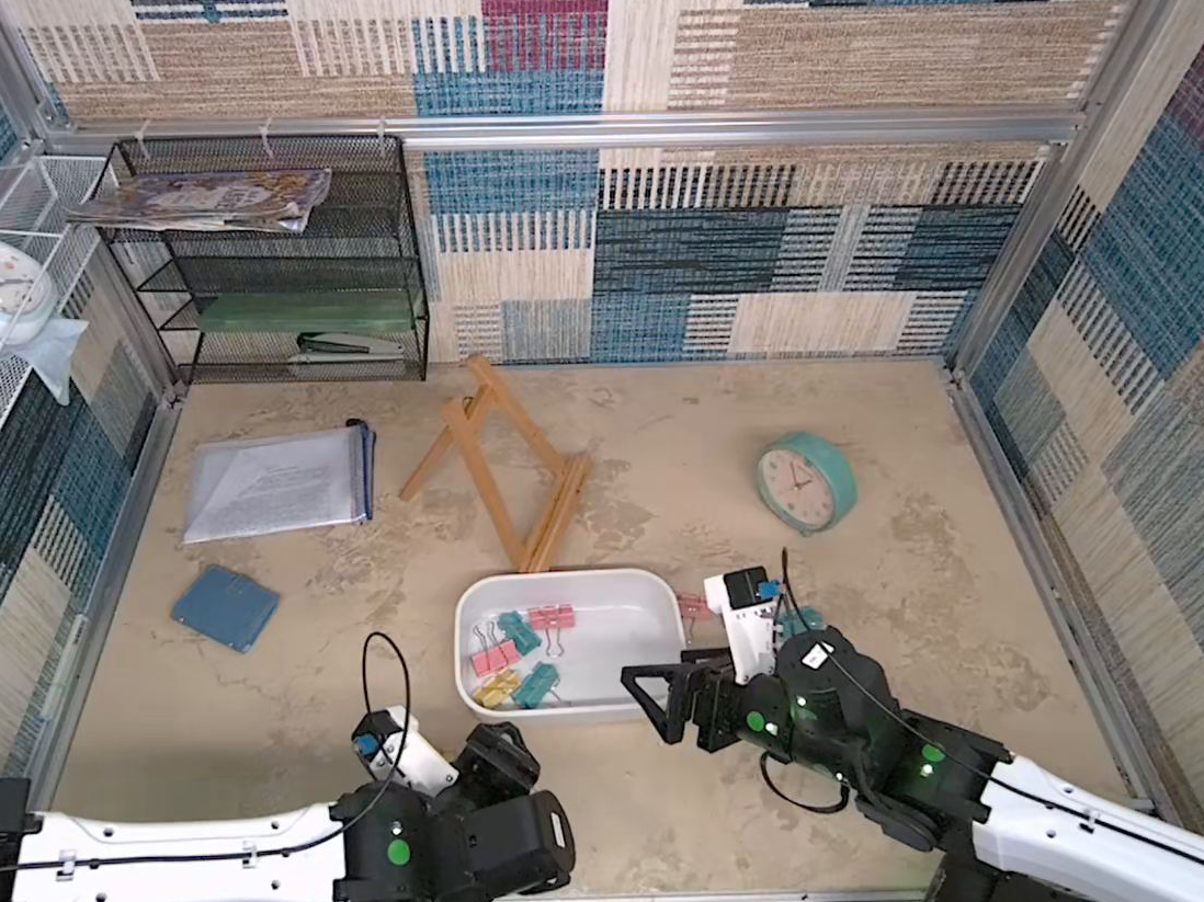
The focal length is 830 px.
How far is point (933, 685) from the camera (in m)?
0.93
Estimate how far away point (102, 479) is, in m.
1.09
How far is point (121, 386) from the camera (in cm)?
114.9
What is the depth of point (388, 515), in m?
1.07
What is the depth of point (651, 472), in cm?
111.6
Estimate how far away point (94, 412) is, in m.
1.07
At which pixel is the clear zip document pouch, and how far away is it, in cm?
(324, 477), 108.9 cm
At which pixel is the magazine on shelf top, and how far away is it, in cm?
(192, 200), 89.1 cm
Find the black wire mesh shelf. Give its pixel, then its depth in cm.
(316, 300), 115.0 cm
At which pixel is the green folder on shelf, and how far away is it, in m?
(360, 312), 1.025 m
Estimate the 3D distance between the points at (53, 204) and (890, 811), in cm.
101.5
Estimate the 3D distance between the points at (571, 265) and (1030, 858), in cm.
83.3
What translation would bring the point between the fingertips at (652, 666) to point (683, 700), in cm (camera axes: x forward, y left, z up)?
-10.1, -1.1, -0.1
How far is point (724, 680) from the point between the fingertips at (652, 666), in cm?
11.2
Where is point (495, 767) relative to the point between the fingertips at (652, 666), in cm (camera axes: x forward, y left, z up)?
-9.3, 14.2, -5.8
